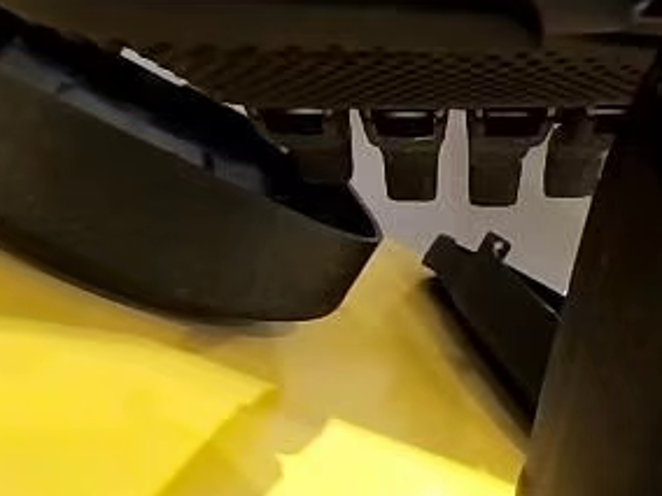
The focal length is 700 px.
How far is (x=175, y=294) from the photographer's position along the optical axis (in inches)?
7.98

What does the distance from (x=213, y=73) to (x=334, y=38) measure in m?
0.023

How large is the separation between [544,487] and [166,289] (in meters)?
0.139

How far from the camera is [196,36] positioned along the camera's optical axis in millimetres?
70

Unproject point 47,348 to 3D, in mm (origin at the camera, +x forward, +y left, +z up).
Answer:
(163, 58, -21)

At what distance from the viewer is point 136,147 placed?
19.8 centimetres

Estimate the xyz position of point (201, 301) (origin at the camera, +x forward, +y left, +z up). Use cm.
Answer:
(20.6, 3.5, -1.5)

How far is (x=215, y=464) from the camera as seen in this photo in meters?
0.147

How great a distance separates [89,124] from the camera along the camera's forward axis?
197 millimetres

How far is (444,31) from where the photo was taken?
0.064 meters

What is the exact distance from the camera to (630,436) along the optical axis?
0.065 m

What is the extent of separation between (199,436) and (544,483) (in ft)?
0.289

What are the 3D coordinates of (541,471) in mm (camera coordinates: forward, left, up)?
(85, -26, -28)

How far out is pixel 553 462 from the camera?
81 millimetres

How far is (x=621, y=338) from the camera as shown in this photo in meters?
0.066

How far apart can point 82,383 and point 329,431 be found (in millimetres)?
57
